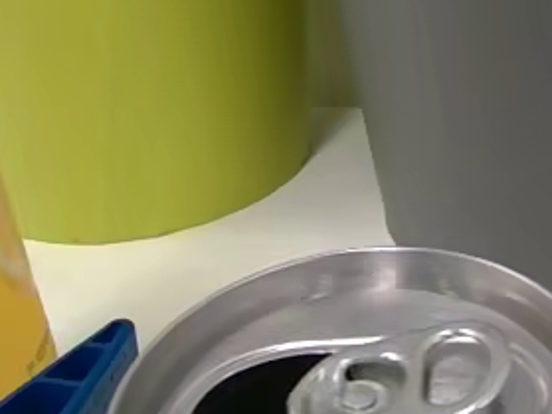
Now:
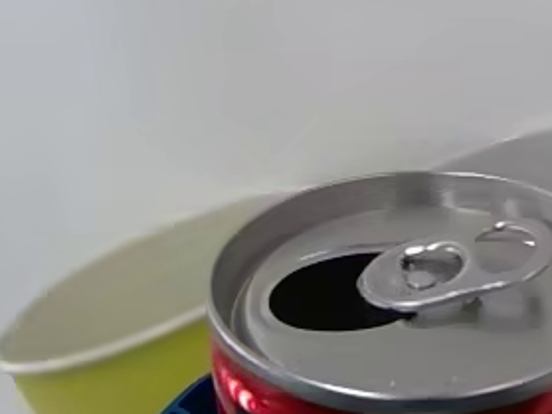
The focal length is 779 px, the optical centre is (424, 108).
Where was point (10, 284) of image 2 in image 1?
out of view
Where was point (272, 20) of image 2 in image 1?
out of view
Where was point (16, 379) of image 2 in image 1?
out of view
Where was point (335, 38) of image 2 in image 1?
out of view
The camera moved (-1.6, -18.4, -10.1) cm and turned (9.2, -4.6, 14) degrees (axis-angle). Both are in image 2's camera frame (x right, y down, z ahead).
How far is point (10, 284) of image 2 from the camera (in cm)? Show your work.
Same point in image 1: out of view, so can't triangulate
Estimated depth ≈ 64.7 cm
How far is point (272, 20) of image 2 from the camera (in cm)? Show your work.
Same point in image 1: out of view, so can't triangulate
Estimated depth ≈ 49.4 cm
